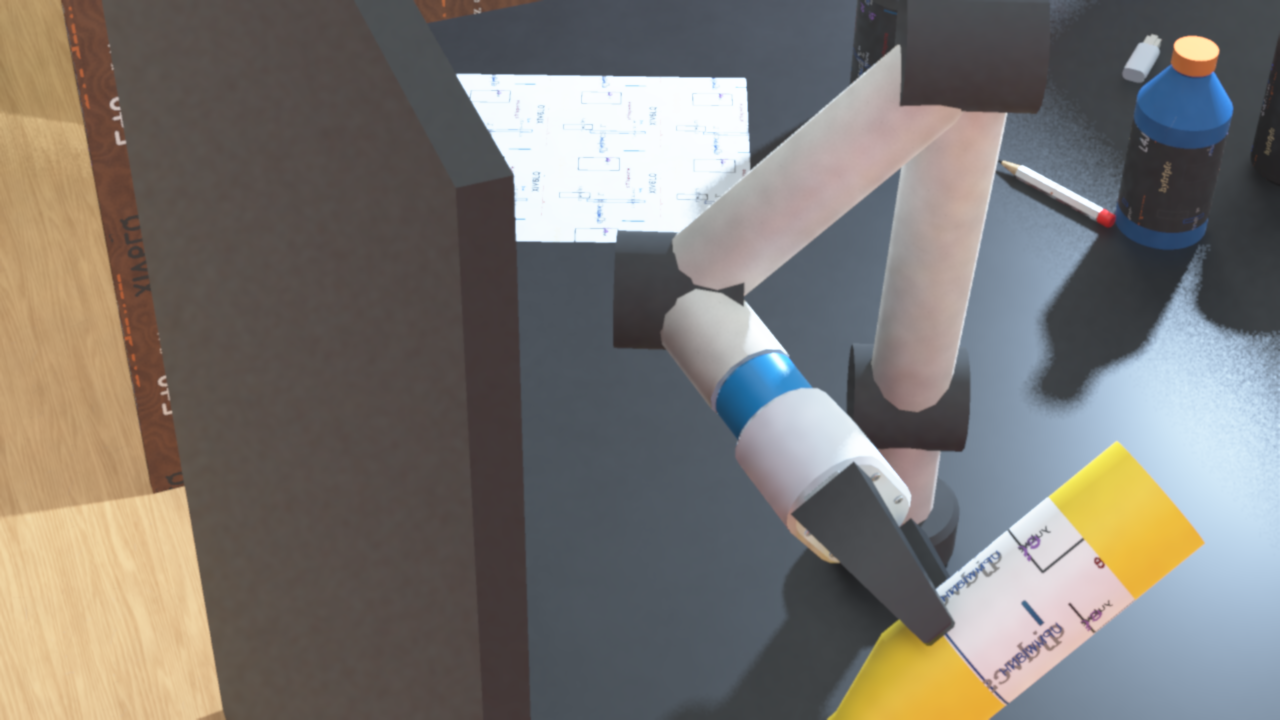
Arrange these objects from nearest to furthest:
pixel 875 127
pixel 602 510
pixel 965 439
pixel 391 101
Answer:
pixel 391 101 < pixel 875 127 < pixel 965 439 < pixel 602 510

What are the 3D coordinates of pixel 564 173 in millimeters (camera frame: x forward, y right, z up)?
(1661, -56, 139)

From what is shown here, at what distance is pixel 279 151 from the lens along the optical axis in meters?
1.05

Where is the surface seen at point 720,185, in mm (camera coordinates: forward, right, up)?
(1652, 60, 129)

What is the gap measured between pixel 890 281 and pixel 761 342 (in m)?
0.12

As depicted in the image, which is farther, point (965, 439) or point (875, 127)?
point (965, 439)

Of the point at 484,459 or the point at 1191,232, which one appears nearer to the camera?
the point at 484,459

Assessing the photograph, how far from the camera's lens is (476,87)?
1744 millimetres

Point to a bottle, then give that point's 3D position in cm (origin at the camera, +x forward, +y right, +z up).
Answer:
[1175, 150], at (154.6, 37.1, 14.5)

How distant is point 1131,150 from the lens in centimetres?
157.8

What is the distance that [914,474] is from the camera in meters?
1.31

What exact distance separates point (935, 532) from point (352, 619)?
1.193 feet

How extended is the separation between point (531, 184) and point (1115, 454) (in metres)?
0.74

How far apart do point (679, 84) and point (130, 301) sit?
31.63 inches

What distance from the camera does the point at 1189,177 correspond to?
1.56 metres

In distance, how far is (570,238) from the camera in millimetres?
1603

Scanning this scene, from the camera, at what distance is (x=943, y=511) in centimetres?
135.1

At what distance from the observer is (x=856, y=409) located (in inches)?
50.09
